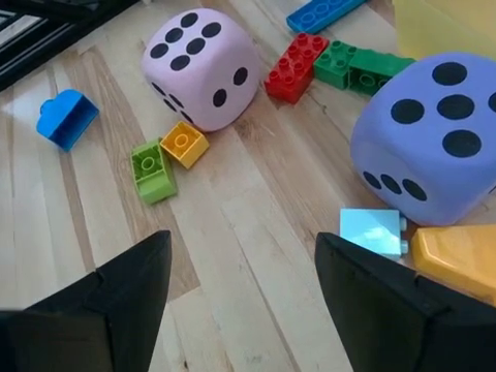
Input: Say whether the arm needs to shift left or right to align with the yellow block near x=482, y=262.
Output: right
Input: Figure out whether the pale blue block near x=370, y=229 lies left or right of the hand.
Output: right
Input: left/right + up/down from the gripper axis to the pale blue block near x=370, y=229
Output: right by 0.097 metres / down by 0.053 metres
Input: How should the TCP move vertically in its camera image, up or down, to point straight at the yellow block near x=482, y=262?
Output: down
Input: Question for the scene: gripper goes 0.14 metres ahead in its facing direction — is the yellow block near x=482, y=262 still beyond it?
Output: nope
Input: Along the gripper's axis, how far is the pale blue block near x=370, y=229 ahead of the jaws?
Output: 0.112 metres
